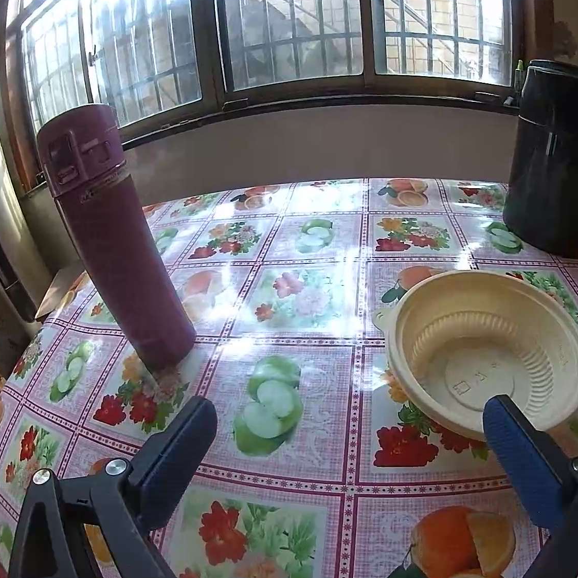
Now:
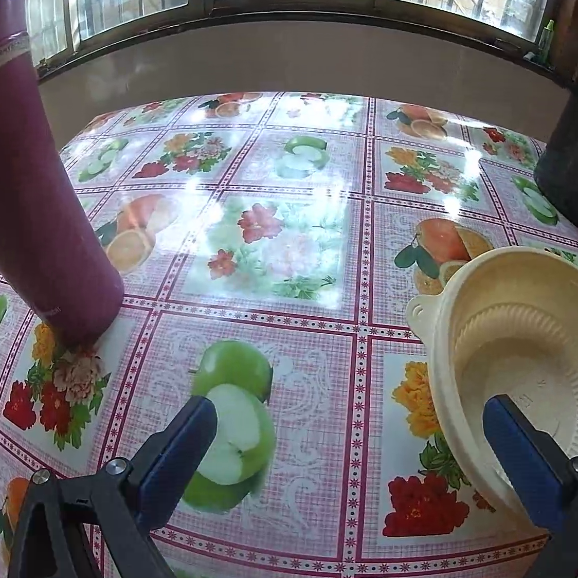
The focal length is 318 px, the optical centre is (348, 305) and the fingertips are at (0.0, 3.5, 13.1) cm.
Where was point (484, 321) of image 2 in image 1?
[442, 326]
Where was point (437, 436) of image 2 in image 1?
[410, 401]
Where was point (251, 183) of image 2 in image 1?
[280, 258]
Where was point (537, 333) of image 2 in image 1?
[488, 331]
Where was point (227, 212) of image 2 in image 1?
[264, 280]
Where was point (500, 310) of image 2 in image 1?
[453, 318]
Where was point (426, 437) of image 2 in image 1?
[402, 402]
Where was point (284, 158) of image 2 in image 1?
[302, 238]
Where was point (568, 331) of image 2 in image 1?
[514, 326]
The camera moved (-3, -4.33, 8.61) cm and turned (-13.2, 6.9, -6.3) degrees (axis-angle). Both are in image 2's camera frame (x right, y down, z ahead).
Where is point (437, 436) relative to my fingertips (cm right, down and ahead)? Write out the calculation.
Same point in image 1: (410, 401)
Lens distortion: large, but it has little effect on this depth
Without the rotation = (410, 401) rotated by (13.2, -6.9, 6.3) degrees = (363, 328)
Shift in y = 328 - 436 = -108 px
Pixels from centre = 328 - 305 = 23 px
Depth = (focal length · move down - pixels from centre · move ahead) / shift = (318 · (-4.33) - 23 · 8.61) / (-108) = (-1376.94 - 198.03) / (-108) = -1574.97 / (-108) = 14.6 cm
Right of the camera ≈ 4.5 cm
Down from the camera ≈ 6.6 cm
From the fingertips = (right, down, depth) - fingertips = (4.5, 6.6, 14.6) - (0.0, 3.5, 13.1) = (4.5, 3.1, 1.5) cm
Would the fingertips close on that exact spot? no
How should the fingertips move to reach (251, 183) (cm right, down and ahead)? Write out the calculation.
Same point in image 1: (280, 258)
Lens distortion: too large to triangulate
Depth by eye ≈ 24.0 cm
Right of the camera ≈ -8.0 cm
Down from the camera ≈ -10.1 cm
From the fingertips = (right, down, depth) - fingertips = (-8.0, -10.1, 24.0) - (0.0, 3.5, 13.1) = (-8.0, -13.6, 10.9) cm
Would the fingertips close on that exact spot? no
